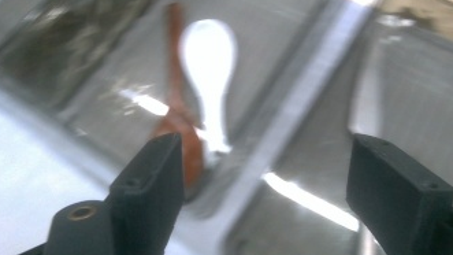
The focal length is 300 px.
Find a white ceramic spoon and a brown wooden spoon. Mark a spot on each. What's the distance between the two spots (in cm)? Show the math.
White ceramic spoon: pixel (208, 48), depth ≈ 24.9 cm
Brown wooden spoon: pixel (178, 122), depth ≈ 22.5 cm
Gap across the image ≈ 6.6 cm
Depth gap = 24.9 − 22.5 = 2.4 cm
Distance = √(gap across the image² + depth gap²) = √(6.6² + 2.4²) = 7.0 cm
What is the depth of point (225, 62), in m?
0.248
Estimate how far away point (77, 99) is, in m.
0.259
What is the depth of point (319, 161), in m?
0.229
